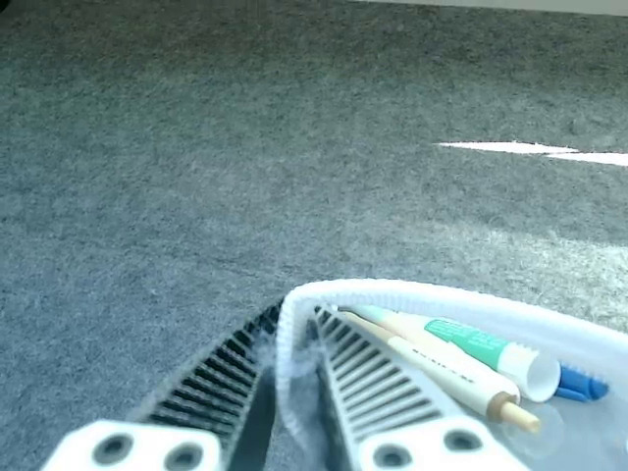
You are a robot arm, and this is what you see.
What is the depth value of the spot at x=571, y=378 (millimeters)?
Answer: 253 mm.
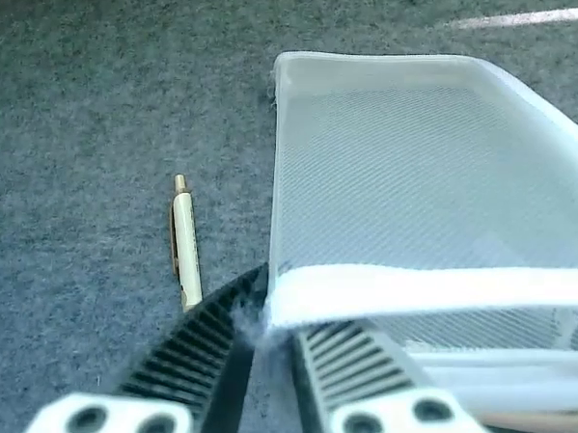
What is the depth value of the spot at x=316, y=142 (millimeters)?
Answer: 246 mm.
